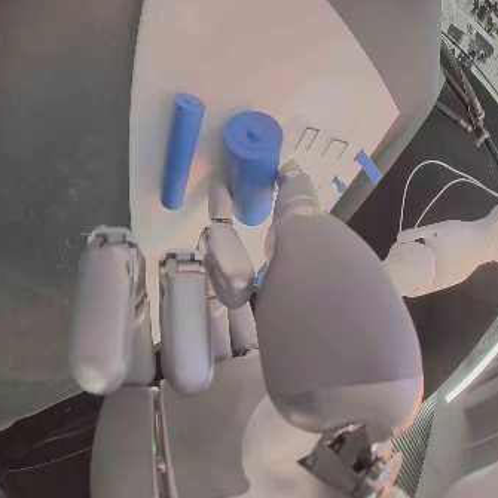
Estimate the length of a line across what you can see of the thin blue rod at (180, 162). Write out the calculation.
Actual size ≈ 4.9 cm
Edge pixels: (173, 208), (191, 95)
Size in the image = √((191 − 173)² + (208 − 95)²) = 114 px
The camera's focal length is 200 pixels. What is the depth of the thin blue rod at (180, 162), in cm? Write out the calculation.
Depth = focal length × actual size ÷ size in the image = 200 × 4.9 ÷ 114 = 8.6 cm
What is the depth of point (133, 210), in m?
0.104
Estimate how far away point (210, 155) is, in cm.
11.6
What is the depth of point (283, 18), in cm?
8.1
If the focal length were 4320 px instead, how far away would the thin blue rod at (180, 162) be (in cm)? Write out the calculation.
Depth = focal length × actual size ÷ size in the image = 4320 × 4.9 ÷ 114 = 185.7 cm
